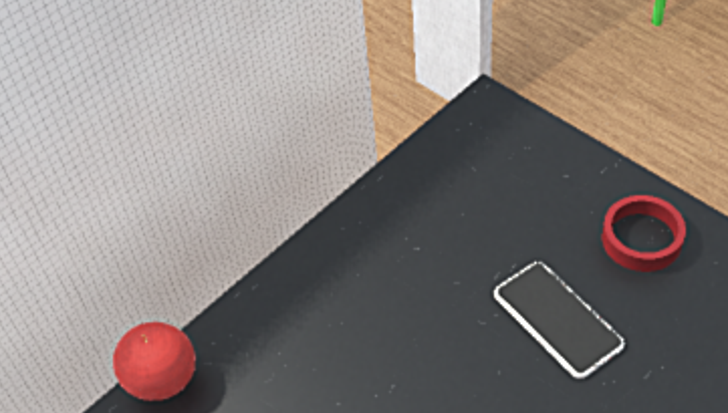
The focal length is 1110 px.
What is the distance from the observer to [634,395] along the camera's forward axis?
3.682ft

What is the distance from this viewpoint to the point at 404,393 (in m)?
1.146

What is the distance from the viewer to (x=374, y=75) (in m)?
2.777

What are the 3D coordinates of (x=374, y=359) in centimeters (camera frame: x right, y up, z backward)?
(1.1, -16.3, -117.5)

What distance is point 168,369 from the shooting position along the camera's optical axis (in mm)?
1117

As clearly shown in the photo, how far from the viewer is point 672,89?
8.799 feet

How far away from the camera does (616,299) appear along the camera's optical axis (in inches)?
47.29

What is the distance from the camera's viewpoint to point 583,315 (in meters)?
1.181

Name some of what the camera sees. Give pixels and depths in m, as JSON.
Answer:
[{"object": "phone", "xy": [559, 319], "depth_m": 1.180}]

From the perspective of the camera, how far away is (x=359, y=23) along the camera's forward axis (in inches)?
62.35
